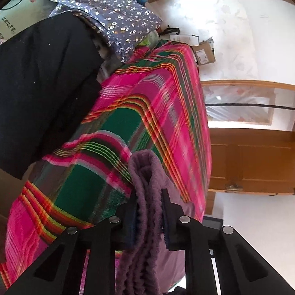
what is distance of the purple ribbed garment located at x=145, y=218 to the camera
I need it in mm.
90 millimeters.

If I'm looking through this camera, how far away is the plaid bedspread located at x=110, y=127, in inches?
5.0 inches.

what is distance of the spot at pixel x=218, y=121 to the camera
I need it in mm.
1759 millimeters.

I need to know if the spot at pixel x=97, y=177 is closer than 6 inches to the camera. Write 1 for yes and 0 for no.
1

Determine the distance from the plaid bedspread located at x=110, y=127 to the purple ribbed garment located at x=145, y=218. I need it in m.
0.085 meters.

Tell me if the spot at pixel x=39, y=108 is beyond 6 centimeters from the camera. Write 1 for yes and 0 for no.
1

